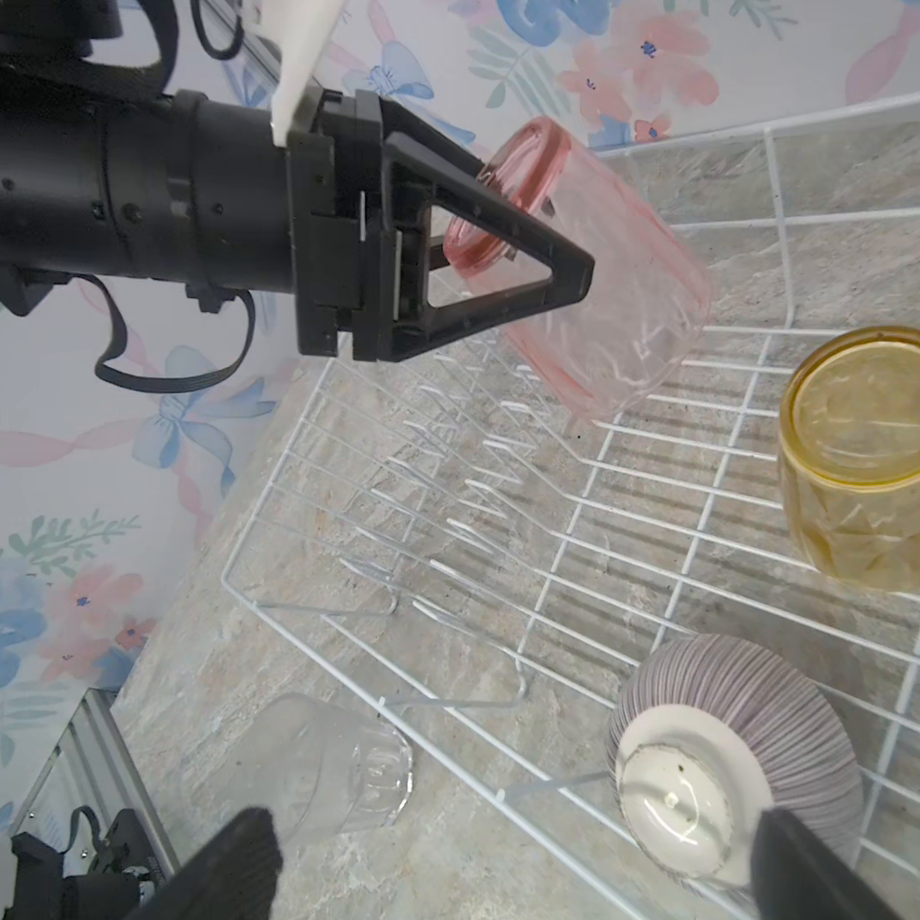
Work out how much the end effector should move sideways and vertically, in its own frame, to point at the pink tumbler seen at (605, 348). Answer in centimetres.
right by 4.0 centimetres / up by 3.6 centimetres

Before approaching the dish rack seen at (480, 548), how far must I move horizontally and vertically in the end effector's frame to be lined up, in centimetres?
left by 2.2 centimetres / down by 13.6 centimetres

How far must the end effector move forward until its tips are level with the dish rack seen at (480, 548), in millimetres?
321 millimetres

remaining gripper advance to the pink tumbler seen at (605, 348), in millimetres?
178 millimetres

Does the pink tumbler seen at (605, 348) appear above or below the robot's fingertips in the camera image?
above

